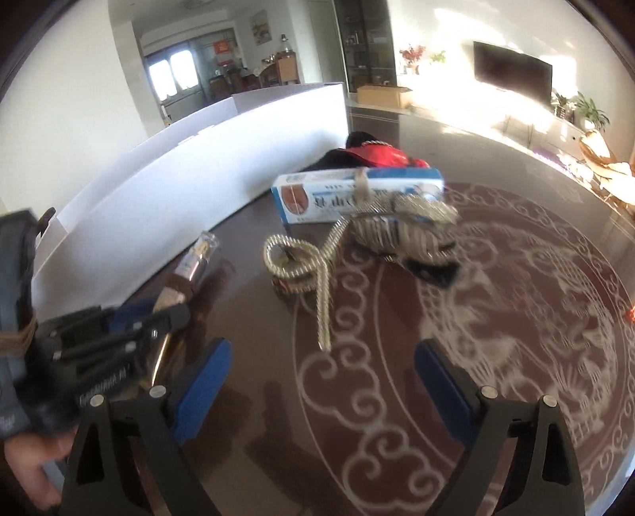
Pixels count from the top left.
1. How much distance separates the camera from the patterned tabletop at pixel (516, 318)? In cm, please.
12.5 cm.
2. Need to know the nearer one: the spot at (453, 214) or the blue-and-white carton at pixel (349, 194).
The spot at (453, 214).
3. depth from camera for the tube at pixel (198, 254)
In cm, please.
17.4 cm.
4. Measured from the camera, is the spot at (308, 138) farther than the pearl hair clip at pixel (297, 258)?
Yes.
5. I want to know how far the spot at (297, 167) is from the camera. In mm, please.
282 mm.
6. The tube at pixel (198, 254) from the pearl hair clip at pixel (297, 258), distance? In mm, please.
82 mm.
